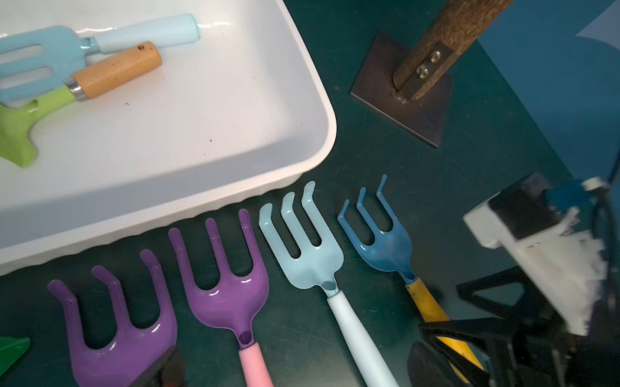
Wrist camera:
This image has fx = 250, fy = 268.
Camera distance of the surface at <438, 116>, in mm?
About 374 millimeters.

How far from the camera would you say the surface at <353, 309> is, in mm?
About 248 millimeters.

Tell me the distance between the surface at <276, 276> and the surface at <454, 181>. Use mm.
About 265 millimeters.

